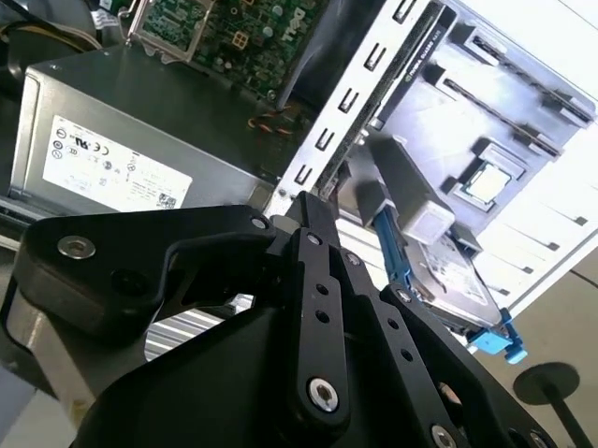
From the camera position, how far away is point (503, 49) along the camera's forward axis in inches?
11.60

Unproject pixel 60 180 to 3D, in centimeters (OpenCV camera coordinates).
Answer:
(-14.0, -2.6, 21.5)

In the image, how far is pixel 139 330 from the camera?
0.228 feet

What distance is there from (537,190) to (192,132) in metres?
0.363

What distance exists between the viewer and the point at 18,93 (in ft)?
1.083

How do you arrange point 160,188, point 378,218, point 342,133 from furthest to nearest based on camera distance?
point 378,218
point 160,188
point 342,133

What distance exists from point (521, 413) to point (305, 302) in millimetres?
55

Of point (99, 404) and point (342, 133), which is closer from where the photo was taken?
point (99, 404)

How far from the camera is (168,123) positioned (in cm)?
21.0

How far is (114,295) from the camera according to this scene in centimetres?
6.5

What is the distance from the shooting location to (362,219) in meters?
0.374

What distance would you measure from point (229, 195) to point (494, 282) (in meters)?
0.384

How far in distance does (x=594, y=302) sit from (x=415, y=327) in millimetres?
1932

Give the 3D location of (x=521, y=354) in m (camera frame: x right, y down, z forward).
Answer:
(0.173, 0.102, 0.285)

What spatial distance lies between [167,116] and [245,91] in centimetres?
13.1

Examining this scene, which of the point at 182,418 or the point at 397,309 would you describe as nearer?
the point at 182,418

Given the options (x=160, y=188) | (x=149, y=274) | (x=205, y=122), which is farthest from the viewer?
(x=205, y=122)

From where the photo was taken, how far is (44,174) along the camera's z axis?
21.3cm

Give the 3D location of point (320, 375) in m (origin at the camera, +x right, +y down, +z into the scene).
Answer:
(0.004, 0.027, 0.065)

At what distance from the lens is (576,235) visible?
42.3cm

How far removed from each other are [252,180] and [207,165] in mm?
27

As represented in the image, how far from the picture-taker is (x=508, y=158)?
1.158ft

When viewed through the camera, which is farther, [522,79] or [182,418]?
[522,79]
